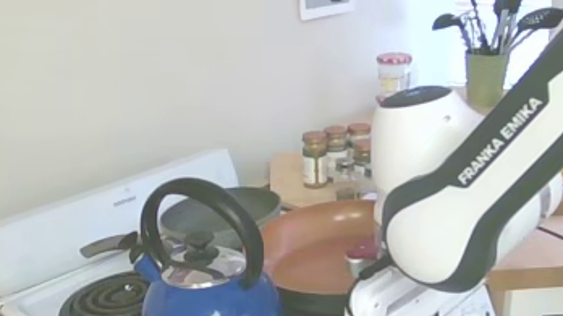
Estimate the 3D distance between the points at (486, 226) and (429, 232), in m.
0.043
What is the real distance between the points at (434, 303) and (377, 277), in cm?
9.5
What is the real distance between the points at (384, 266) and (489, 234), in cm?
18.4
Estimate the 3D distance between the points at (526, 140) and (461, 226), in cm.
8.1
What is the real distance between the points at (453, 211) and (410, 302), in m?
0.216
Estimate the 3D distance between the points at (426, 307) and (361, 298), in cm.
9.7
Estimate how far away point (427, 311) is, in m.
0.689
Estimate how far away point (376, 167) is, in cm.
61.9
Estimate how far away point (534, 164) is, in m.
0.423
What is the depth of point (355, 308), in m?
0.632
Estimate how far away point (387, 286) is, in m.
0.632
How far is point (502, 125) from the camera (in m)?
0.430
